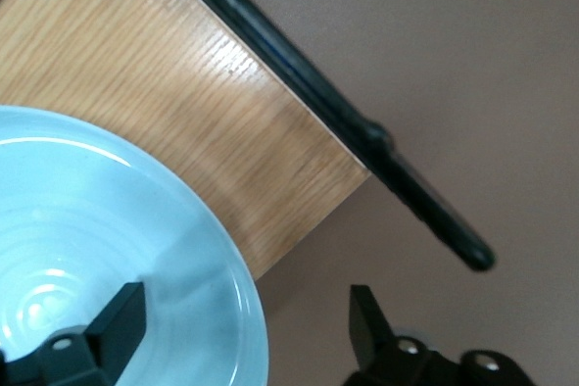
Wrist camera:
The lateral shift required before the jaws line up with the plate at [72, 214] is 7.1 centimeters left.
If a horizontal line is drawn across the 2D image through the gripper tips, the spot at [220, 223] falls above it.
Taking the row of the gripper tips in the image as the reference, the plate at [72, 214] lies above it.
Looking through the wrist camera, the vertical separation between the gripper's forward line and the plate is 3.9 centimeters up.
